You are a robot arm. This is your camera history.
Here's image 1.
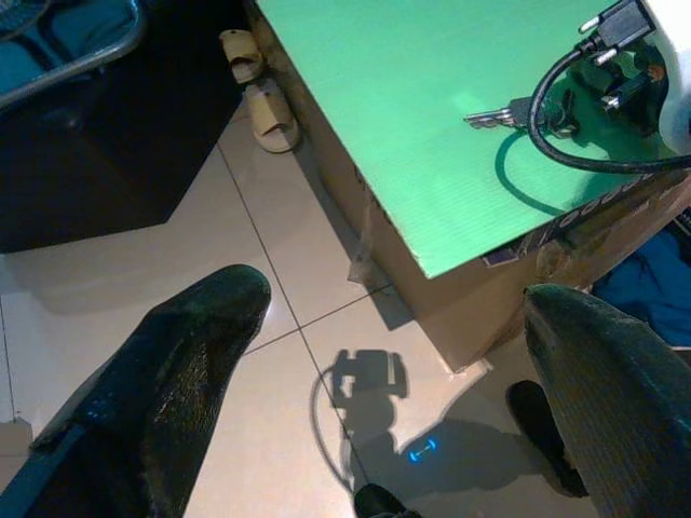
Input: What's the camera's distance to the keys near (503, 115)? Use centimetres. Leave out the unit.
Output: 29
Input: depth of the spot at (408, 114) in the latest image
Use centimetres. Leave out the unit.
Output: 30
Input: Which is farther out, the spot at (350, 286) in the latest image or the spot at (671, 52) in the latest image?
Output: spot at (350, 286) in the latest image
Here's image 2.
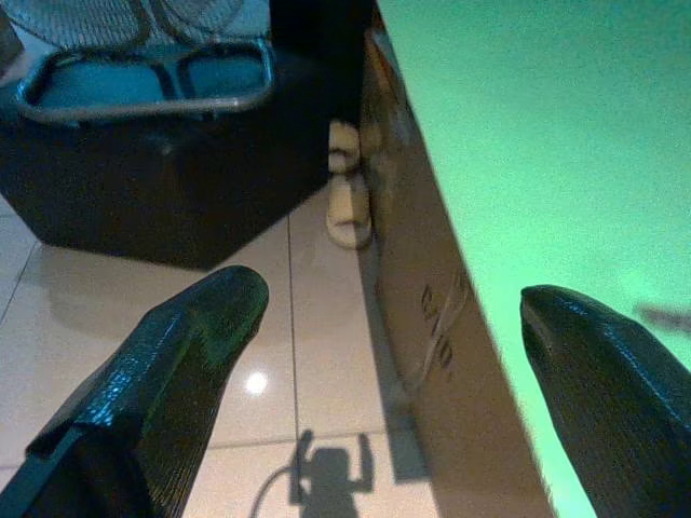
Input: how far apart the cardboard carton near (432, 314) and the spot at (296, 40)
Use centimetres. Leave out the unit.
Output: 69
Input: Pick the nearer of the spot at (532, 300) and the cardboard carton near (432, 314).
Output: spot at (532, 300)
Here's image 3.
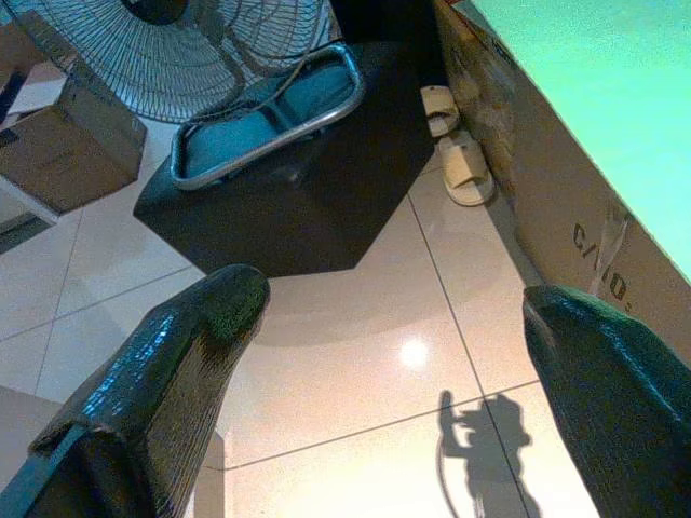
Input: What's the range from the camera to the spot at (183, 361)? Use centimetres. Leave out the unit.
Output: 7
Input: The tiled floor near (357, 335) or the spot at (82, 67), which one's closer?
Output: spot at (82, 67)
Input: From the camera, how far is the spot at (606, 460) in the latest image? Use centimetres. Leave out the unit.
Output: 7
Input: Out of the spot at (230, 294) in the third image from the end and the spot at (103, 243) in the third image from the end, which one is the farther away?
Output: spot at (103, 243) in the third image from the end
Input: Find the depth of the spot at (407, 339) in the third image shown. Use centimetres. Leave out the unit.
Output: 86
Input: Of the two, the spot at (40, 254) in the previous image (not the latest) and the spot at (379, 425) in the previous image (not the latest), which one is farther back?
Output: spot at (40, 254) in the previous image (not the latest)
